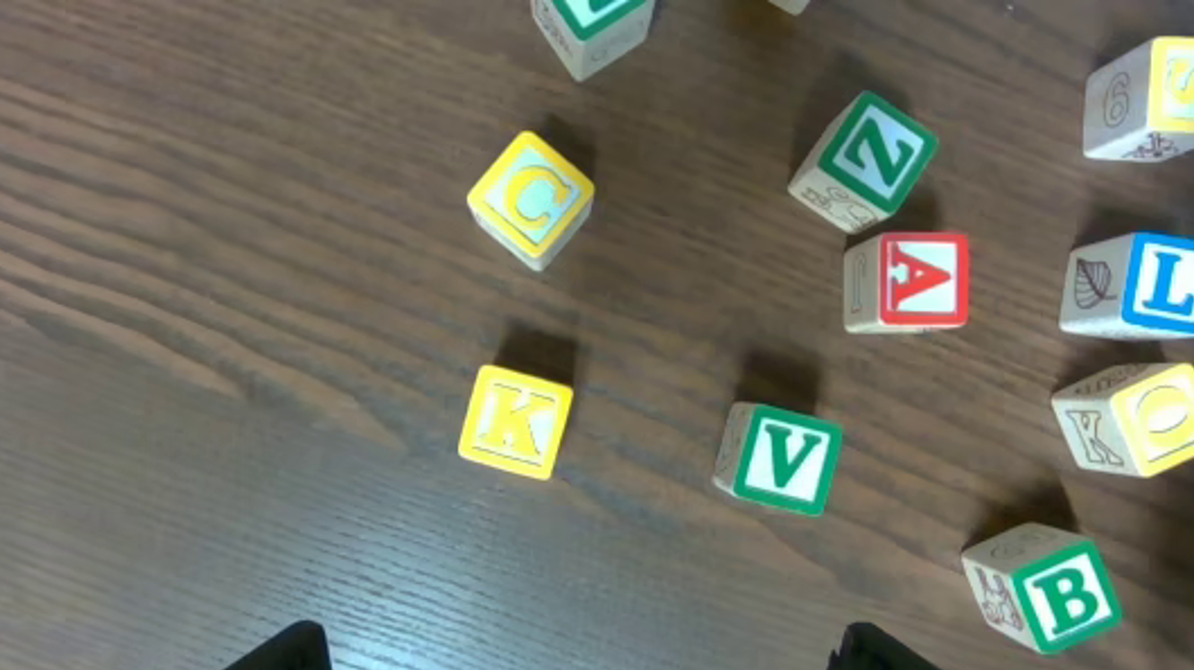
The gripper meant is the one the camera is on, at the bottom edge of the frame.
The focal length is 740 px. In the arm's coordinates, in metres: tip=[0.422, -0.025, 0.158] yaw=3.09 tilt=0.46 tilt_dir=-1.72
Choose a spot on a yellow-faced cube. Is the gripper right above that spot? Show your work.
Yellow-faced cube: at (513, 429)
Where the gripper would land: (550, 505)
Error right in the image ≈ -0.012 m
Error up in the image ≈ 0.027 m
Image right, in the arm's axes = (cos(yaw), sin(yaw)) = (cos(3.09), sin(3.09)) = (-0.999, 0.052)
Image up, in the arm's axes = (-sin(yaw), cos(yaw)) = (-0.052, -0.999)
Move = error right × image right + error up × image up = -0.012 × (-0.999, 0.052) + 0.027 × (-0.052, -0.999) = (0.011, -0.028) m
Target = tip + move = (0.422, -0.025) + (0.011, -0.028) = (0.433, -0.053) m
Distance to move = √(0.011² + (-0.028)²) = 0.030 m
Lined up (within 0.02 m)? 0.030 ≥ 0.02, so no
